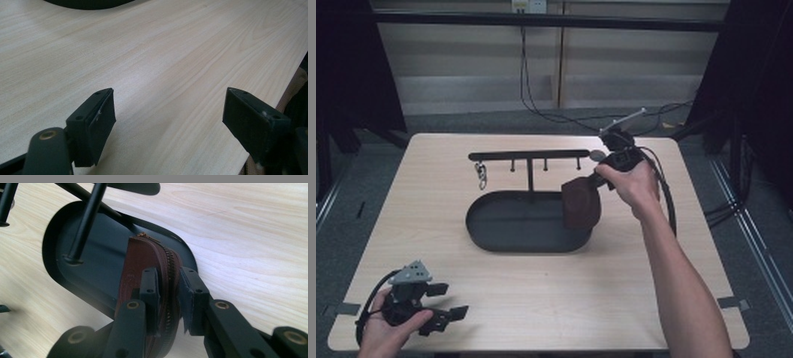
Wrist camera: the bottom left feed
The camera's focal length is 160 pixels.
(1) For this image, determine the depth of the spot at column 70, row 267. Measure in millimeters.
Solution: Around 307 mm
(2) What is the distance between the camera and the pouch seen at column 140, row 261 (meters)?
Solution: Around 0.142 m
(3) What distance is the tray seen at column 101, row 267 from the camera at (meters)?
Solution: Around 0.283 m
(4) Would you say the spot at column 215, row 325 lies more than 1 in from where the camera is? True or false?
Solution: True
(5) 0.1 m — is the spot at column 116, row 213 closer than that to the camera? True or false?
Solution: False
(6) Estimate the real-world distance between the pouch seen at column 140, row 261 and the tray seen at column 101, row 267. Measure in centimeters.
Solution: Around 16.3 cm
